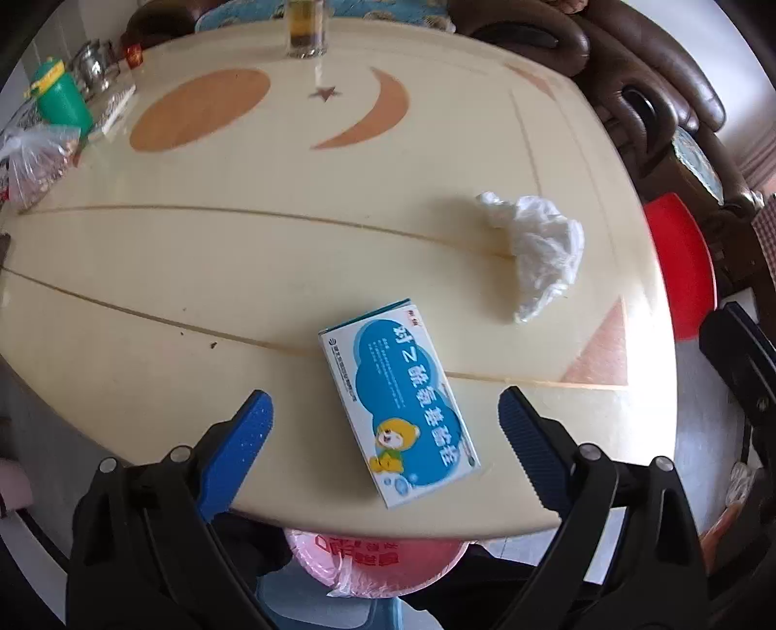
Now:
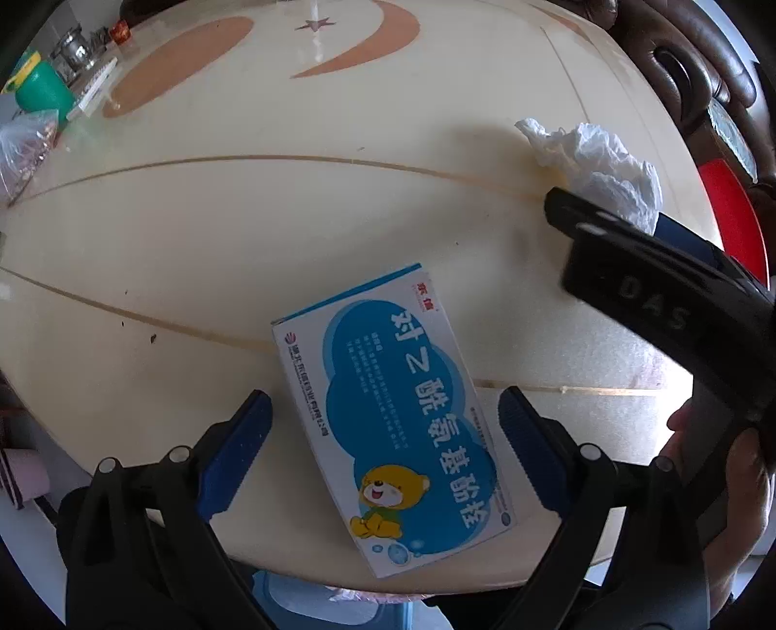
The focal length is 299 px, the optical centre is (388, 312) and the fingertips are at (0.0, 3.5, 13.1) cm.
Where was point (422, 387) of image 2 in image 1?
[412, 370]
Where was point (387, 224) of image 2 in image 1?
[387, 272]
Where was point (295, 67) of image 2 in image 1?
[311, 139]
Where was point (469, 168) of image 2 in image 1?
[442, 232]
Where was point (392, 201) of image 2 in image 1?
[389, 257]
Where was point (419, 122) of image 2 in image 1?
[407, 195]
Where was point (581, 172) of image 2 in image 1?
[518, 233]
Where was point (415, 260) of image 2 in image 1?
[406, 296]
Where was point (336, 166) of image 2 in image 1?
[349, 229]
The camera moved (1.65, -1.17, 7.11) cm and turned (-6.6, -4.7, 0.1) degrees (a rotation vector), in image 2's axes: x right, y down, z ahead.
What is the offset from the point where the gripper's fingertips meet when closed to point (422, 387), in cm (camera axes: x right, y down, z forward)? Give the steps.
Match in image 1: (412, 370)
Lens distortion: small
Without the rotation = (412, 370) rotated by (6.6, 4.7, -0.1) degrees = (436, 335)
Parallax in y = 335 − 387 = -52 px
Pixels from centre = 335 − 312 = 23 px
Depth = (focal length × move down − pixels from centre × move ahead) ÷ parallax = (299 × (-1.17) − 23 × 7.11) ÷ (-52) = (-349.83 − 163.53) ÷ (-52) = -513.36 ÷ (-52) = 9.9 cm
Right of the camera = (x − centre x) × depth ÷ focal length = (422 − 388) × 9.9 ÷ 299 = 1.1 cm
Down from the camera = (y − centre y) × depth ÷ focal length = (387 − 312) × 9.9 ÷ 299 = 2.5 cm
Offset = (right, down, depth) − fingertips = (1.1, 2.5, 9.9) − (0.0, 3.5, 13.1) = (1.1, -1.0, -3.2) cm
If I closed now, would that point be between the fingertips? maybe
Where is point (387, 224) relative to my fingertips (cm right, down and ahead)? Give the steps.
Match in image 1: (387, 272)
Lens distortion: small
Without the rotation = (387, 272) rotated by (6.6, 4.7, -0.1) degrees = (412, 236)
Parallax in x = 412 − 387 = 25 px
Pixels from centre = 412 − 388 = 24 px
Depth = (focal length × move right − pixels from centre × move ahead) ÷ parallax = (299 × 1.65 − 24 × 7.11) ÷ 25 = (493.35 − 170.64) ÷ 25 = 322.71 ÷ 25 = 12.9 cm
Right of the camera = (x − centre x) × depth ÷ focal length = (387 − 388) × 12.9 ÷ 299 = 0.0 cm
Down from the camera = (y − centre y) × depth ÷ focal length = (224 − 312) × 12.9 ÷ 299 = -3.8 cm
Offset = (right, down, depth) − fingertips = (0.0, -3.8, 12.9) − (0.0, 3.5, 13.1) = (0.0, -7.3, -0.2) cm
If I closed now, would that point be between the fingertips? no
